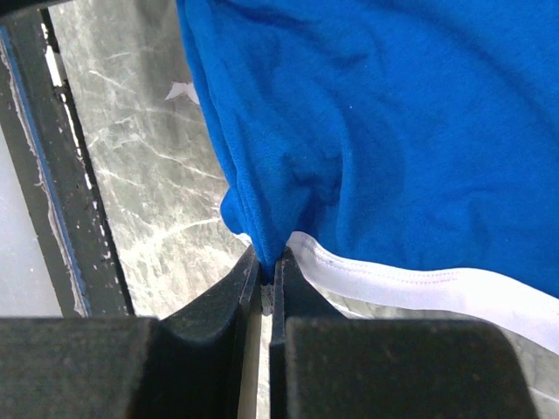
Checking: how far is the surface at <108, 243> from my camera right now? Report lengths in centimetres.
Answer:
31.0 cm
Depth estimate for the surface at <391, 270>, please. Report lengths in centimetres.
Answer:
15.5 cm
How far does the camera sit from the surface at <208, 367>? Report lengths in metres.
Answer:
0.049 m
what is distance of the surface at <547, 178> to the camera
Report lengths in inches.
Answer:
4.7 in
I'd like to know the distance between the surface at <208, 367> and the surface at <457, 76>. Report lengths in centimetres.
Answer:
12.1 cm
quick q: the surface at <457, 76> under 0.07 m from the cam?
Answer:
no
